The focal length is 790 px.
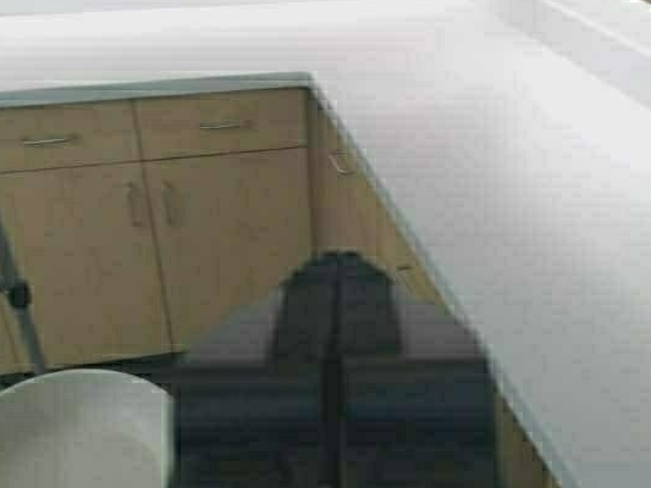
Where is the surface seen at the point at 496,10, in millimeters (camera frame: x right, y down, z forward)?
(387, -532, 1748)

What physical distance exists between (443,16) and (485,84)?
421 millimetres

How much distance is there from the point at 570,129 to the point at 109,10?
3.483ft

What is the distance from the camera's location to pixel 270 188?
161.9 cm

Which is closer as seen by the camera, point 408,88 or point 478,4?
point 408,88

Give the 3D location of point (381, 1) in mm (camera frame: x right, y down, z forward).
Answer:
(131, -569, 1819)

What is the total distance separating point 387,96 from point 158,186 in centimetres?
50.6

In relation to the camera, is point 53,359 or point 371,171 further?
point 53,359

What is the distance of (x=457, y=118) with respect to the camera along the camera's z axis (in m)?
1.22

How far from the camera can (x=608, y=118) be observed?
1.21m

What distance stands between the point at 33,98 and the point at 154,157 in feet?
0.78

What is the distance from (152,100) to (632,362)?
1.02 metres

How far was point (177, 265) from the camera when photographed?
1.65m

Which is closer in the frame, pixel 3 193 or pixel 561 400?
pixel 561 400

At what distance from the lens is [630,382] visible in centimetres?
70.8

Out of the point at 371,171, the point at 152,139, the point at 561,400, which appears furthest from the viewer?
the point at 152,139

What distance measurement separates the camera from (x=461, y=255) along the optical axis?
0.89 metres

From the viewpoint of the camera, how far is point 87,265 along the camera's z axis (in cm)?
159.1

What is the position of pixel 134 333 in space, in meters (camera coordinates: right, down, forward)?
(-0.405, 0.191, 1.700)

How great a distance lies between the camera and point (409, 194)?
101.9 cm

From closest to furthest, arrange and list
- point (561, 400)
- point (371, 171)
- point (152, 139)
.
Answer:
point (561, 400) < point (371, 171) < point (152, 139)

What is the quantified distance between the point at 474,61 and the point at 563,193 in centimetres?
51.9

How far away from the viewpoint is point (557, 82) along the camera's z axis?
1.35 metres
